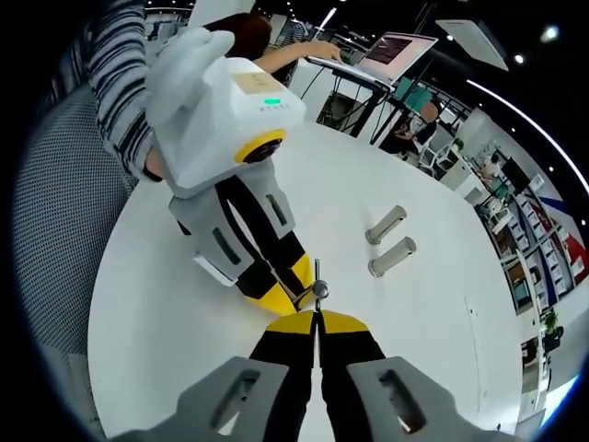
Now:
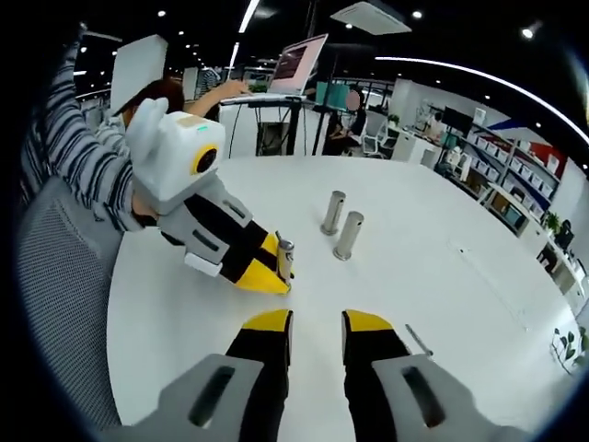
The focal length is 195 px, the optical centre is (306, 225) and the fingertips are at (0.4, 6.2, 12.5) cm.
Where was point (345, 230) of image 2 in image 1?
[392, 252]
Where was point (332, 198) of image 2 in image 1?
[392, 211]
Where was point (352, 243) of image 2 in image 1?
[392, 266]
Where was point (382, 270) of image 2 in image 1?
[404, 301]
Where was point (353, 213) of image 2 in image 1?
[408, 238]
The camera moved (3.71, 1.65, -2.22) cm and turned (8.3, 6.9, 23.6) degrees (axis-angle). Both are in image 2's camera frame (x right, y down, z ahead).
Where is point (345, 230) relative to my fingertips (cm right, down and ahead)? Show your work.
Same point in image 1: (392, 252)
Lens distortion: too large to triangulate
Depth ≈ 23.5 cm
Right of the camera = (x - centre x) × depth / focal length = (345 - 306) × 23.5 / 195 = 4.7 cm
Down from the camera = (y - centre y) × depth / focal length = (230 - 225) × 23.5 / 195 = 0.6 cm
From the fingertips = (right, down, depth) - fingertips = (4.7, 0.6, 23.5) - (0.4, 6.2, 12.5) = (4.3, -5.6, 11.0) cm
Between the fingers? no
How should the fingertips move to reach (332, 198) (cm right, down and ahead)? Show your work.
Same point in image 1: (392, 211)
Lens distortion: too large to triangulate
Depth ≈ 26.5 cm
Right of the camera = (x - centre x) × depth / focal length = (332 - 306) × 26.5 / 195 = 3.5 cm
Down from the camera = (y - centre y) × depth / focal length = (198 - 225) × 26.5 / 195 = -3.7 cm
From the fingertips = (right, down, depth) - fingertips = (3.5, -3.7, 26.5) - (0.4, 6.2, 12.5) = (3.1, -9.9, 14.0) cm
Between the fingers? no
